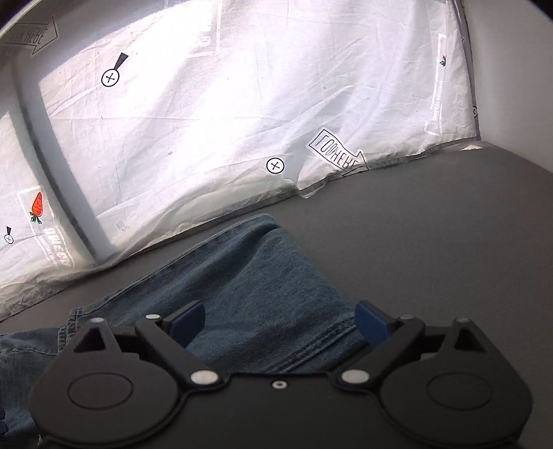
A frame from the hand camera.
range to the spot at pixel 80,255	369 mm.
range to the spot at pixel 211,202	411 mm.
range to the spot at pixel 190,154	352 mm.
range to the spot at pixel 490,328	154 mm.
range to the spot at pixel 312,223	352 mm.
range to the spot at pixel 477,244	235 mm.
